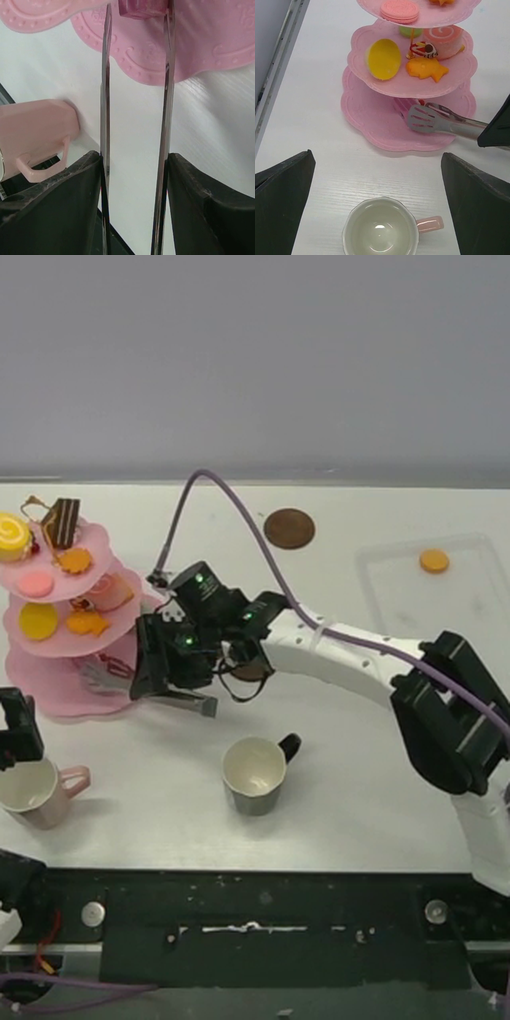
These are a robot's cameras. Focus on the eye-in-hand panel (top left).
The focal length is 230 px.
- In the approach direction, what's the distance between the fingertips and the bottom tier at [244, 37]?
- 2.7in along the approach axis.
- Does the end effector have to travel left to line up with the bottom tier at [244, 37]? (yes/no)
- No.
